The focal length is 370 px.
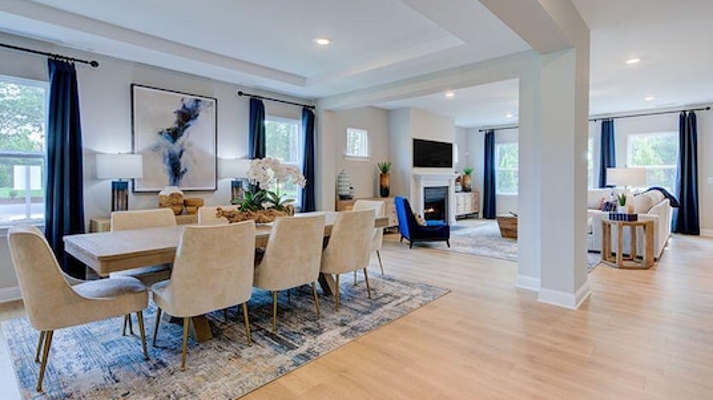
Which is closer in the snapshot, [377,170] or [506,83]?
[506,83]

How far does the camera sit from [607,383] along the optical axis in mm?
2131

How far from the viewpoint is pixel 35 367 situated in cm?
245

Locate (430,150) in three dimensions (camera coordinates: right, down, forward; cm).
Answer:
(170, -113, 830)

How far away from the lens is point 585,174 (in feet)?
11.3

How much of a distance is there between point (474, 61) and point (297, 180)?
2414mm

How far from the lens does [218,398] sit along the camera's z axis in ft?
6.87

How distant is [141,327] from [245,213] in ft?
3.92

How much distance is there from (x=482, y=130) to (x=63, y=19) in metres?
9.25

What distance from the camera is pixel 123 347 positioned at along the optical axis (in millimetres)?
2710

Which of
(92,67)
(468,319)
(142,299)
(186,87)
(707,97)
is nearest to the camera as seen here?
(142,299)

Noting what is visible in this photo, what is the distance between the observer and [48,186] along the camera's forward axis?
383 centimetres

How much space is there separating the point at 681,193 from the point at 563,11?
262 inches

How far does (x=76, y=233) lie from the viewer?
3991 millimetres

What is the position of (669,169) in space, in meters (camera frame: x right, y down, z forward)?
(6.48, -0.64, 7.30)

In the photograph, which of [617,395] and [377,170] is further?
[377,170]

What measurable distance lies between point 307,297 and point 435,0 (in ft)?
9.59

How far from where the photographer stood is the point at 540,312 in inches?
127

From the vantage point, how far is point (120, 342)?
2.80 m

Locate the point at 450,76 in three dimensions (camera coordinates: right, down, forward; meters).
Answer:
(1.13, -1.48, 4.32)

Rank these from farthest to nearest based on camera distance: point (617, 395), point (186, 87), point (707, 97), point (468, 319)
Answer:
point (707, 97) > point (186, 87) > point (468, 319) > point (617, 395)

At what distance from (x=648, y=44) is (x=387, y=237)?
16.2 feet

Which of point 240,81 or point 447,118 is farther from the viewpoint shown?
point 447,118
